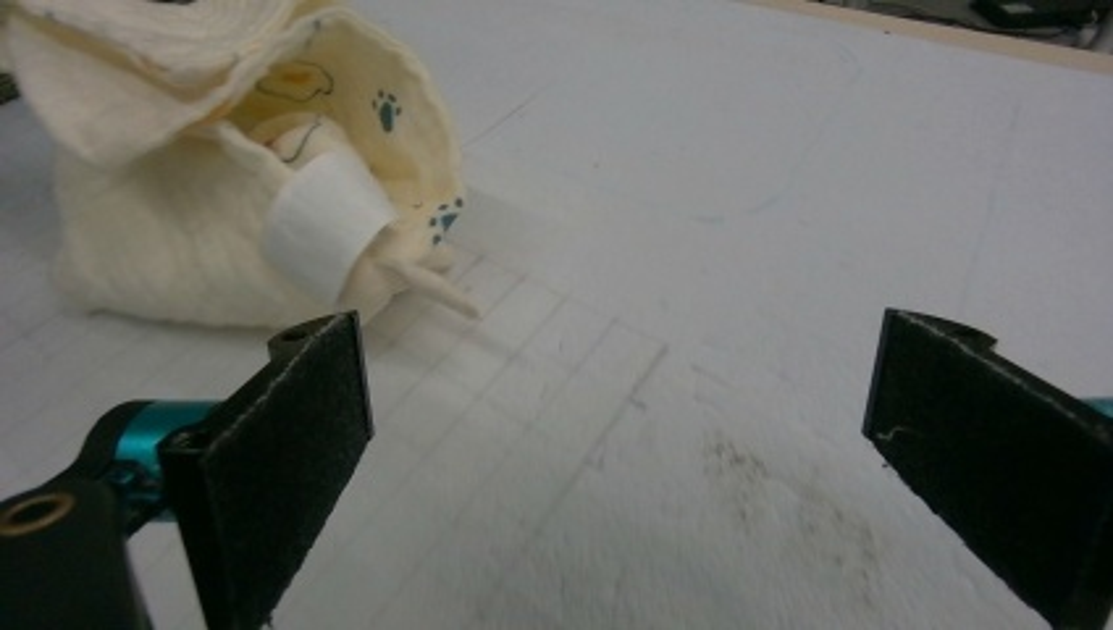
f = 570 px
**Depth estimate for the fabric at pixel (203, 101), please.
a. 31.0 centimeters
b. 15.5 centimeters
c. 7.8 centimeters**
b

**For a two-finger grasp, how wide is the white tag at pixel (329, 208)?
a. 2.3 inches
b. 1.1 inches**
b

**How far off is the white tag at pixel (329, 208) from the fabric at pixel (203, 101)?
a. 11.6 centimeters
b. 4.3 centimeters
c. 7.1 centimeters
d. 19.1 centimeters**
b

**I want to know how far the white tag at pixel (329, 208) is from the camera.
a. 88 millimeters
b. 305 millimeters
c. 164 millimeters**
c

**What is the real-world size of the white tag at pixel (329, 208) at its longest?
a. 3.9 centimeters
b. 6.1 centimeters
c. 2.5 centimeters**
a

